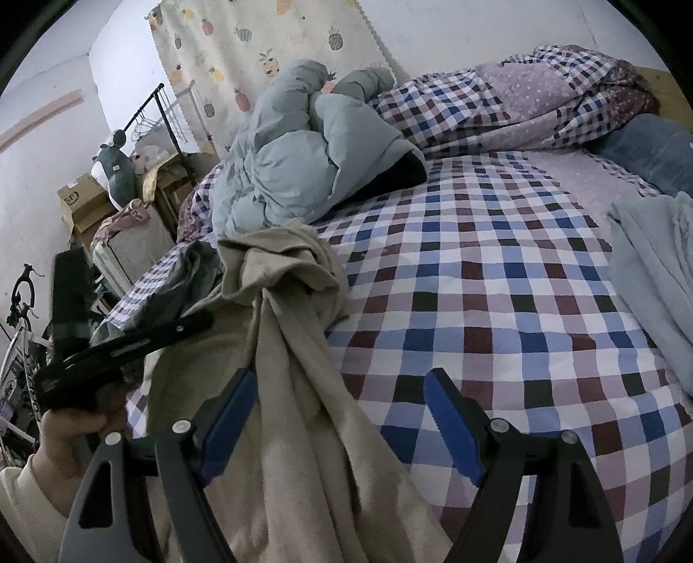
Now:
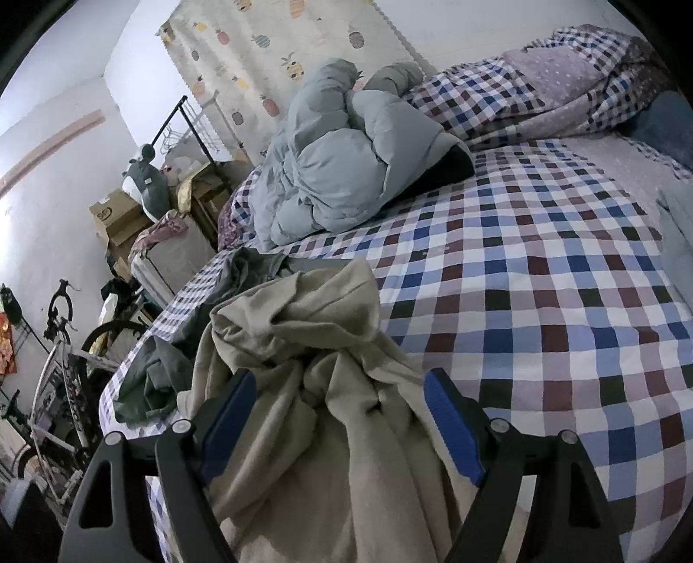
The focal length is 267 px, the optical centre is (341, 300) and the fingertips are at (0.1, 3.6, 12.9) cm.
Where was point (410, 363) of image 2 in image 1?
[332, 356]
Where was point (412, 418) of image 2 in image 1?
[323, 406]
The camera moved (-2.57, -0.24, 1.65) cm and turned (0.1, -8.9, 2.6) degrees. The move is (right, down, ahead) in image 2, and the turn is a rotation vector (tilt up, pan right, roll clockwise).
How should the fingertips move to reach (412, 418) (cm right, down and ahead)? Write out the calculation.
Match in image 1: (323, 406)
Lens distortion: too large to triangulate
Depth ≈ 14.5 cm
Right of the camera ≈ 4.3 cm
Down from the camera ≈ 7.0 cm
Offset = (right, down, depth) - fingertips = (4.3, 7.0, 14.5) - (0.1, 3.6, 12.9) = (4.2, 3.4, 1.6) cm
Between the fingers? no
